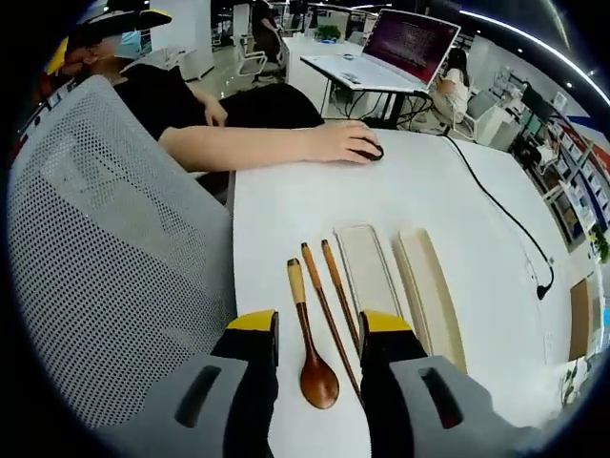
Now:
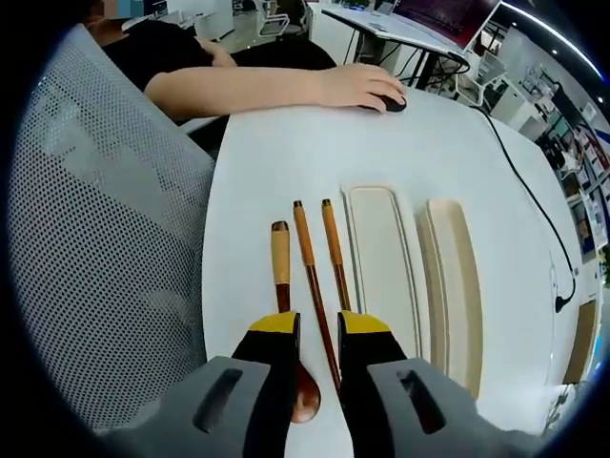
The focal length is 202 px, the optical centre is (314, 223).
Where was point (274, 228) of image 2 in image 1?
[289, 264]
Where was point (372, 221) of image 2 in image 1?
[359, 252]
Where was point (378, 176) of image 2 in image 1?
[361, 218]
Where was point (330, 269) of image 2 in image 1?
[333, 290]
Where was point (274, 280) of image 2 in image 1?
[294, 300]
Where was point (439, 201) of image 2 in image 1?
[409, 230]
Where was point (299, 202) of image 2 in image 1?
[305, 244]
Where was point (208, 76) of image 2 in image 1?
[212, 136]
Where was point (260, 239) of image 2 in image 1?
[279, 274]
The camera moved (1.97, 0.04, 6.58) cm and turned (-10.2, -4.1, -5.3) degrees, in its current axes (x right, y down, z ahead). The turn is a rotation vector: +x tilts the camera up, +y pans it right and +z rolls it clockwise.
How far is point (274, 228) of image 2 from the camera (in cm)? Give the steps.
Same point in image 1: (289, 264)
Lens distortion: small
Corrected for the turn = (289, 264) rotated by (10.2, 4.1, 5.3) degrees = (302, 226)
Parallax in x = 302 - 274 = 28 px
Pixels from centre = 302 - 314 = -12 px
Depth = (focal length · move right - pixels from centre · move ahead) / parallax = (202 · 1.97 - (-12) · 6.58) / 28 = (397.94 - (-78.96)) / 28 = 476.9 / 28 = 17.0 cm
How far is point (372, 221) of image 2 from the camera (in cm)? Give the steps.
Same point in image 1: (359, 252)
Lens distortion: small
Corrected for the turn = (359, 252) rotated by (10.2, 4.1, 5.3) degrees = (373, 221)
Parallax in x = 373 - 372 = 1 px, too small to triangulate
Estimated depth ≈ 18.9 cm
